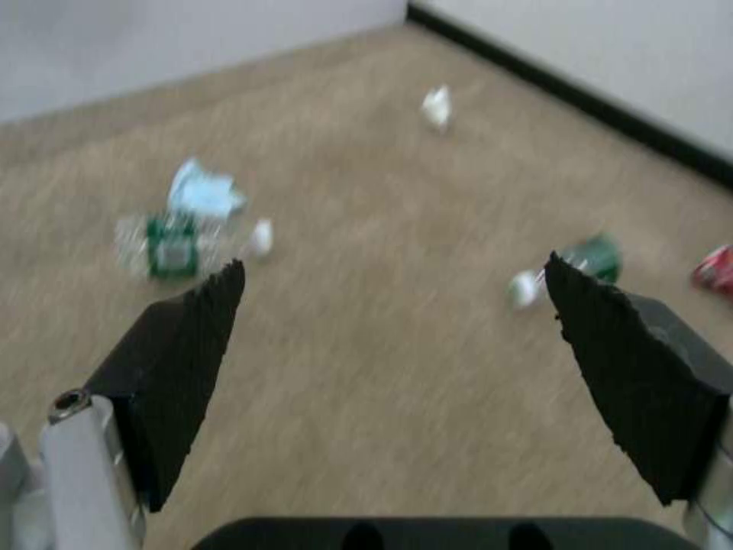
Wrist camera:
Which is closer to where the photo was taken from, the point at (183, 70) or the point at (36, 376)?
(A) the point at (36, 376) (B) the point at (183, 70)
Answer: A
camera to the point at (310, 427) distance pls
(A) 15 in (B) 22 in
Answer: A
Give the depth of the point at (101, 47) relative to the camera.
(A) 49 in (B) 27 in (C) 91 in
Answer: B
